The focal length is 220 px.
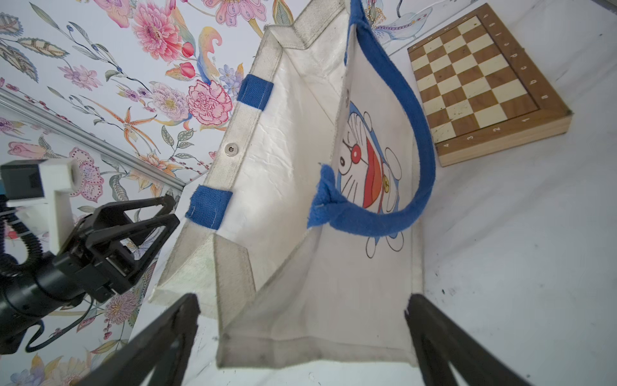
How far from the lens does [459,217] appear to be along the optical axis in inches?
10.56

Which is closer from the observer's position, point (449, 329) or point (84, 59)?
point (449, 329)

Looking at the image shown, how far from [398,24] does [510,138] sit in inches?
14.02

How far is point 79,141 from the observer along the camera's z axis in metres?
0.735

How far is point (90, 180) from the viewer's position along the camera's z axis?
72.8 cm

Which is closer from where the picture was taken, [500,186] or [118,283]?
[118,283]

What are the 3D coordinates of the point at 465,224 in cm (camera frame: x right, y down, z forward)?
(20.0, 4.4, 26.1)

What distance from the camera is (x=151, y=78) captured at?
0.595m

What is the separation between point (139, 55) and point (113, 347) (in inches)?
30.78

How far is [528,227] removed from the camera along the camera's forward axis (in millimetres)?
227

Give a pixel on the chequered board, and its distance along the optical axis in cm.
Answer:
[484, 87], 28.6 cm

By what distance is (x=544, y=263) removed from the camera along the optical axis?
0.209 m

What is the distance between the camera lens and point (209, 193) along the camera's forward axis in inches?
9.01

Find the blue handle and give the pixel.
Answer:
[425,174]

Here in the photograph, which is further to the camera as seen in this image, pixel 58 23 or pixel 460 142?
pixel 58 23

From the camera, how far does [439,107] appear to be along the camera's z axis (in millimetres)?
314

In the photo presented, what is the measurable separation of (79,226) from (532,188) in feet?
1.672

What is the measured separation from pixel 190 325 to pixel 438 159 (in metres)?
0.345

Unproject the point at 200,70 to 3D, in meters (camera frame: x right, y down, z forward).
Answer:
(-0.267, -0.283, 0.573)
